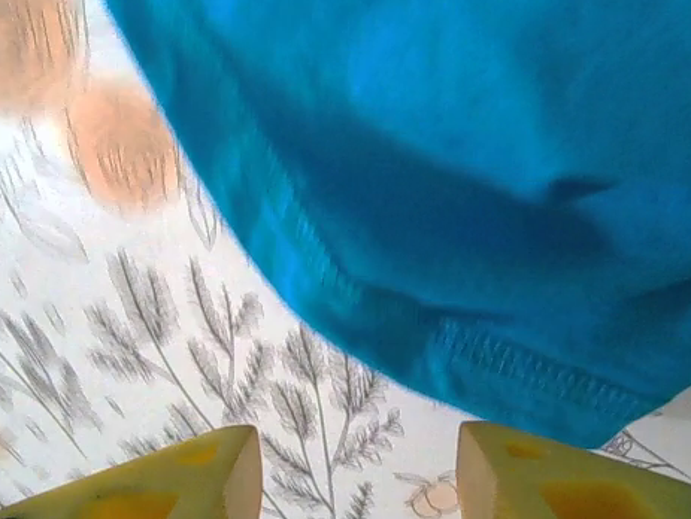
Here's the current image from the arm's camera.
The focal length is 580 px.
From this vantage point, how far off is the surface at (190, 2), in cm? 12.4 centimeters
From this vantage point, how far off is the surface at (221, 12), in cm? 12.4 centimeters
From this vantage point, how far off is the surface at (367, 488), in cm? 15.9 centimeters
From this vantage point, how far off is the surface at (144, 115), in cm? 13.7 centimeters
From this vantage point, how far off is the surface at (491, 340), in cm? 12.9 centimeters
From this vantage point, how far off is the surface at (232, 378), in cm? 15.5 centimeters
